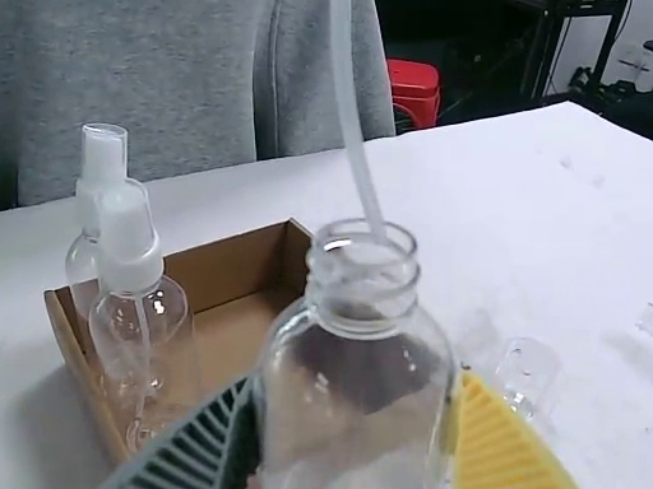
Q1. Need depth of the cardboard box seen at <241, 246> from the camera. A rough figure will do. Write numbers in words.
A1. thirty-eight centimetres

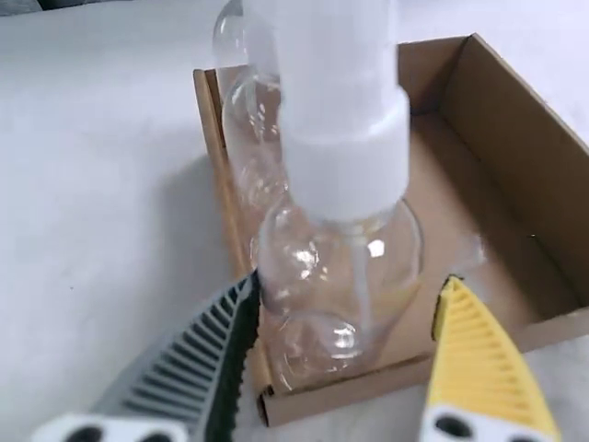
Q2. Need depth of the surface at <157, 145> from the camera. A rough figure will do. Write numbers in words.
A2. twenty-seven centimetres

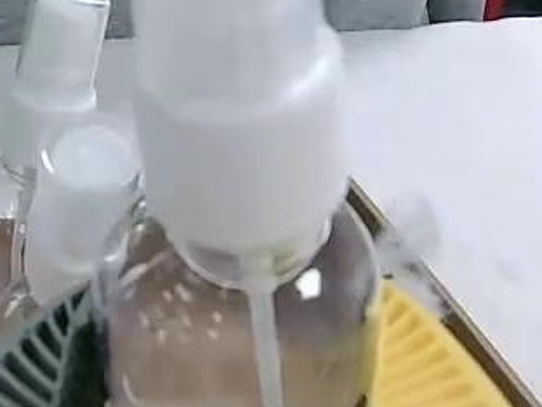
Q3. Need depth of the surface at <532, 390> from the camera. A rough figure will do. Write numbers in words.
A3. thirty centimetres

